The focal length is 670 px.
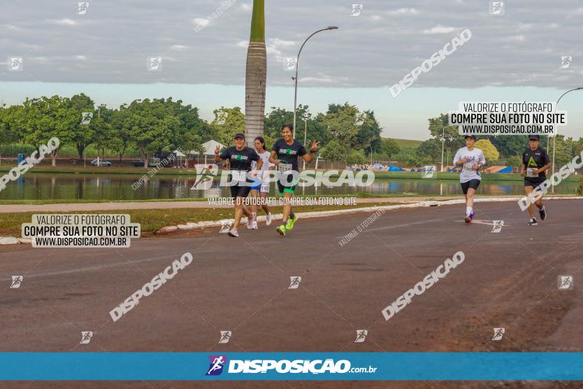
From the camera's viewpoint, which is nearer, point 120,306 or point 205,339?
point 205,339

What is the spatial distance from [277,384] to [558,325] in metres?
3.04

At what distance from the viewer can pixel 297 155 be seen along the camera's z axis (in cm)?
1432

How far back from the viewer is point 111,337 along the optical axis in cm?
573

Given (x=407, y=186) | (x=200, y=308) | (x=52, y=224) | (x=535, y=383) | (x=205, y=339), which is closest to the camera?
(x=535, y=383)

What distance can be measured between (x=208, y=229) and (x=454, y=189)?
44.0 metres

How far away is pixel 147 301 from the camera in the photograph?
283 inches

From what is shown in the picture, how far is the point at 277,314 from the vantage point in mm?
6597

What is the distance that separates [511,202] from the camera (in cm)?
3200

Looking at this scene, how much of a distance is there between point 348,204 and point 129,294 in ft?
56.8

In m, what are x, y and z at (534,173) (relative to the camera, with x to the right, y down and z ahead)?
(6.42, -0.56, 17.71)

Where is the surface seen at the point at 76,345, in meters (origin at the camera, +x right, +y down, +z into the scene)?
(-1.77, 1.24, 5.51)

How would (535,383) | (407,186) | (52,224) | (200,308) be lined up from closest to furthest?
(535,383), (200,308), (52,224), (407,186)

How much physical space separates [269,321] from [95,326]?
5.21 ft

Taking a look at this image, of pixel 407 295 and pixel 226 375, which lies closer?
pixel 226 375

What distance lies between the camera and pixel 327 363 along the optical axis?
201 inches

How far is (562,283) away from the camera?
8.25 meters

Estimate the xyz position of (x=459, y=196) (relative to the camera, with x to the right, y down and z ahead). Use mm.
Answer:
(9684, 100, 38605)

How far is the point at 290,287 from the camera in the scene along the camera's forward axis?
796 cm

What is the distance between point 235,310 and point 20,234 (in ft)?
25.8

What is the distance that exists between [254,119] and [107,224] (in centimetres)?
967

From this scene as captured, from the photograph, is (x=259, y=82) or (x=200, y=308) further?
(x=259, y=82)

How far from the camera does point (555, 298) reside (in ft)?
24.4
